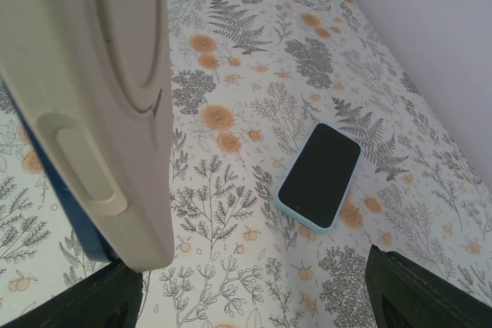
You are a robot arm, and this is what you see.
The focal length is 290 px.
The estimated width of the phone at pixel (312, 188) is 7 cm.
